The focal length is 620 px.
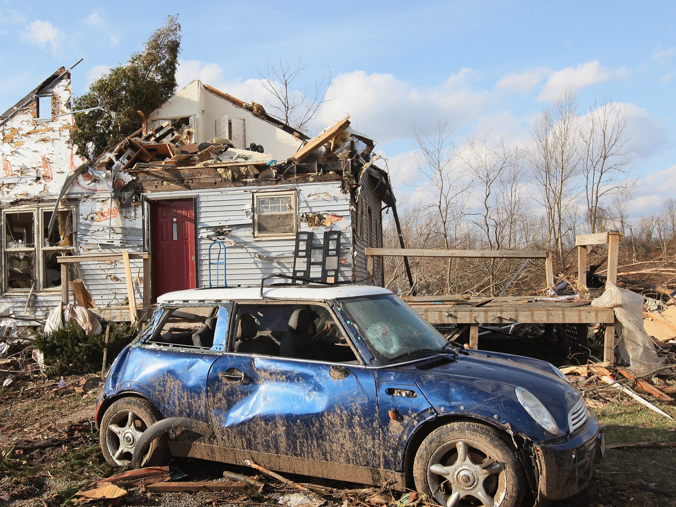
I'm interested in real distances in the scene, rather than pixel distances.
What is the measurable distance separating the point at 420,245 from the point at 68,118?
58.3ft

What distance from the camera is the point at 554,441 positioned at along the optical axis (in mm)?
3829

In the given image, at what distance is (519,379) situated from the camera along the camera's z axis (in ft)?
13.7

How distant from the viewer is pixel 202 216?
12605 millimetres

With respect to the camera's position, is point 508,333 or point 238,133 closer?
point 508,333

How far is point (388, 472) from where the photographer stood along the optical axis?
410 centimetres

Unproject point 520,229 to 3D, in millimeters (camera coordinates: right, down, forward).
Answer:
(7428, -1006, 26180)

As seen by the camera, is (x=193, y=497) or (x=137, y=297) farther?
(x=137, y=297)

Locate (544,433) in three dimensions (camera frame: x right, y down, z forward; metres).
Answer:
(1.22, 1.07, 3.83)

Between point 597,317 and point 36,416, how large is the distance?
25.0ft

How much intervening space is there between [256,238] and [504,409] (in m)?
9.02

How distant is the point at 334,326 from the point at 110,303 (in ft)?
29.8

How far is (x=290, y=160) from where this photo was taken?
1230 cm

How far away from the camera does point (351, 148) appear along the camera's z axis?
40.8ft

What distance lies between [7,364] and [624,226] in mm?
23758

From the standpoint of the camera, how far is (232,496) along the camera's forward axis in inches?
174

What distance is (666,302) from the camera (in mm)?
12614

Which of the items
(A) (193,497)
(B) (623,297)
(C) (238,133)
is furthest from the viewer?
(C) (238,133)

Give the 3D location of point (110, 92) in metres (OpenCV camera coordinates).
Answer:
(-6.12, -4.34, 16.20)

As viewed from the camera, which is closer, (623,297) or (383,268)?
(623,297)

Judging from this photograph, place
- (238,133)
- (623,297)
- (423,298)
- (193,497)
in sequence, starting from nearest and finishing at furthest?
(193,497), (623,297), (423,298), (238,133)

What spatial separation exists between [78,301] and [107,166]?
3.10m

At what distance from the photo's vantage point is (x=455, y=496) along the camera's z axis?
3.92m
